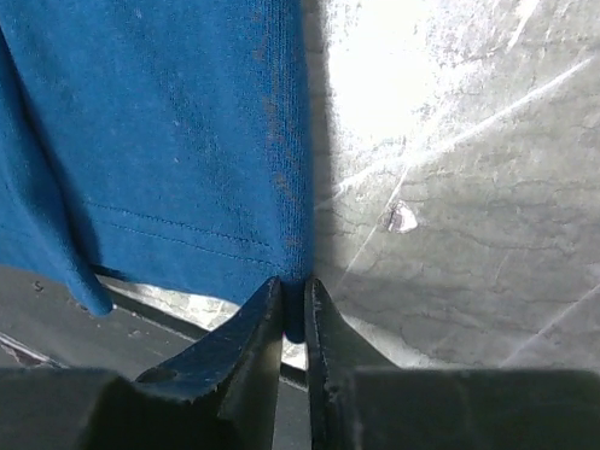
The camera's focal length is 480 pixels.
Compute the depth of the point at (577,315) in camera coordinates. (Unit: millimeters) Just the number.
115

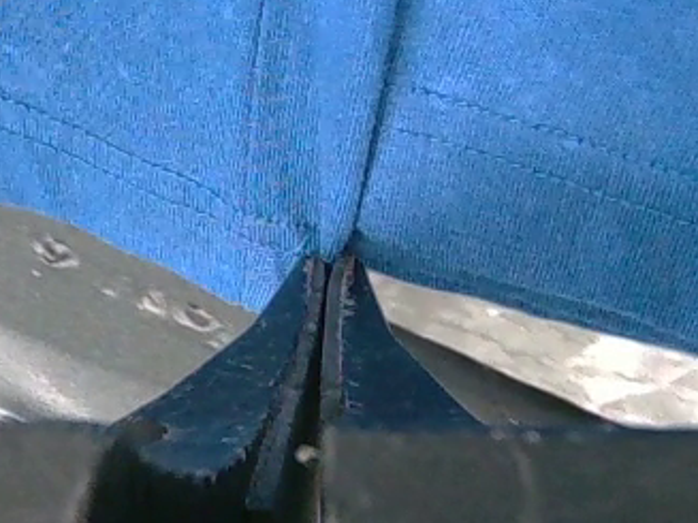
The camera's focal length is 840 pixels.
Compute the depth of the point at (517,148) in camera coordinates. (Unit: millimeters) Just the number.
123

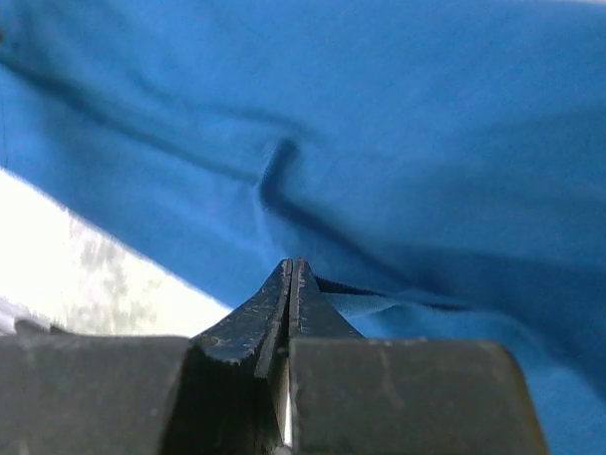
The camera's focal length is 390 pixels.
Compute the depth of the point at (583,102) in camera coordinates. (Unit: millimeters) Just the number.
136

